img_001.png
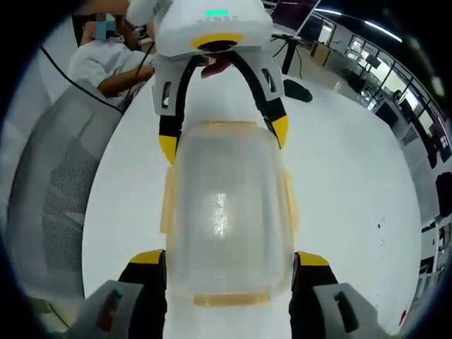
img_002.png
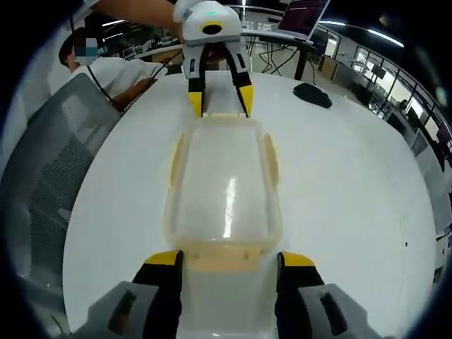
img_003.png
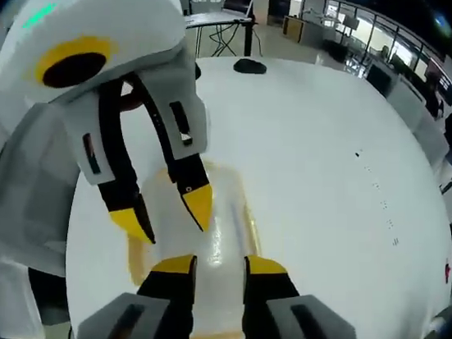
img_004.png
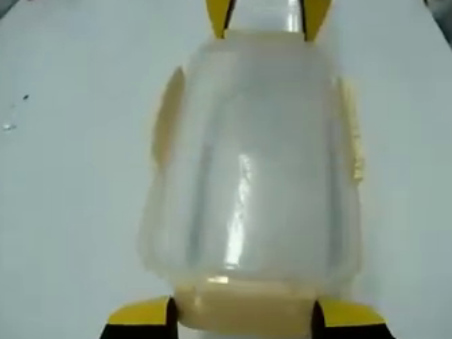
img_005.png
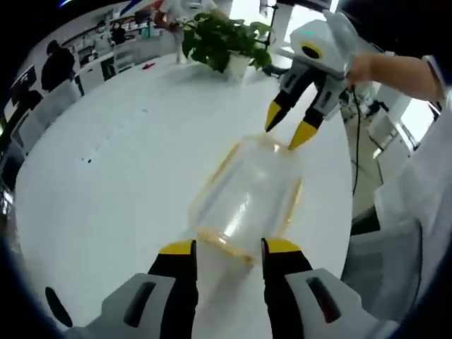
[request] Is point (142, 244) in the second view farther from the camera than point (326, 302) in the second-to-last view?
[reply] Yes
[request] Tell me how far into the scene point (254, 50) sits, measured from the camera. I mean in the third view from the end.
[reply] 91.8 inches
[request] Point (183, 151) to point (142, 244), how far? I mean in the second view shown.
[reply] 4.8 inches
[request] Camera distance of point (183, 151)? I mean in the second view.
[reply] 7.3 inches
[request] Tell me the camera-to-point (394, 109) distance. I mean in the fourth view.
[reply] 8.9 inches
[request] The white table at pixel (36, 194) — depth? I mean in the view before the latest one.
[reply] 10.3 inches
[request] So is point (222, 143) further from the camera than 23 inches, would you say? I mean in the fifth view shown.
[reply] No
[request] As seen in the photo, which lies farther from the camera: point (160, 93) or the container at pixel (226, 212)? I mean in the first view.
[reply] The container at pixel (226, 212)
